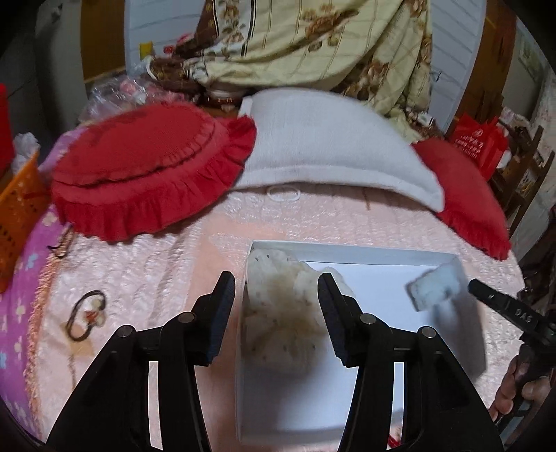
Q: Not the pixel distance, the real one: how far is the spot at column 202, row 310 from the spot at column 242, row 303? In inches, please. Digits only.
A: 4.2
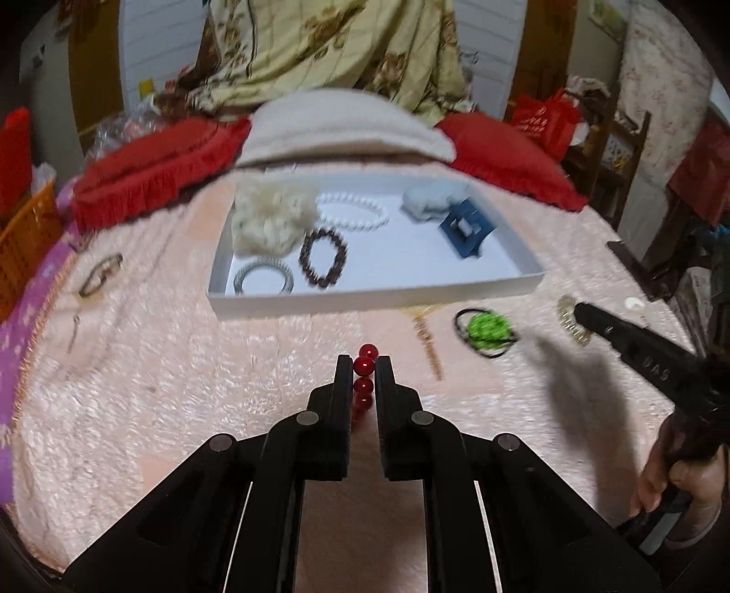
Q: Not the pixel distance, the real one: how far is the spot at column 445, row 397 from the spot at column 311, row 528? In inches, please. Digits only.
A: 5.3
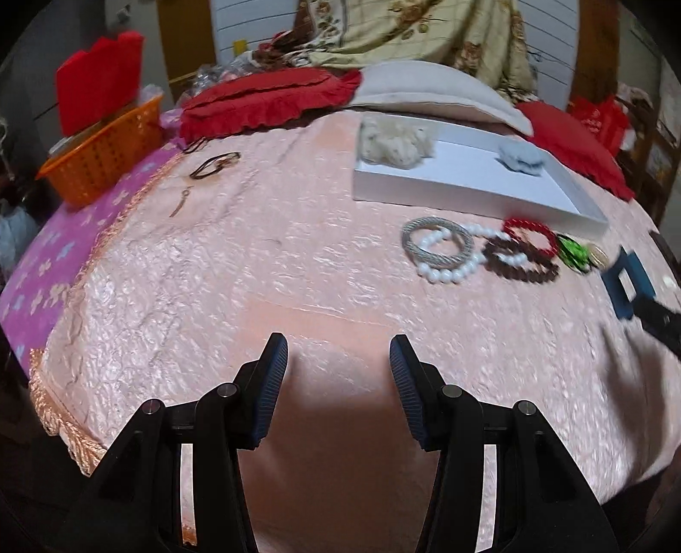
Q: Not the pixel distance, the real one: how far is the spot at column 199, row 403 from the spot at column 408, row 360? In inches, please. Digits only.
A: 3.0
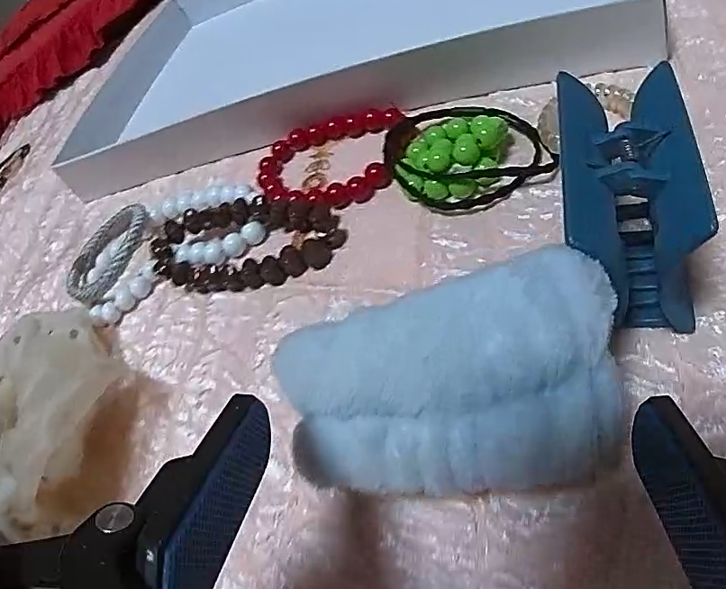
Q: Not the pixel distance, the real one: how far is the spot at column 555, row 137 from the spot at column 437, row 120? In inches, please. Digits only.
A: 2.0
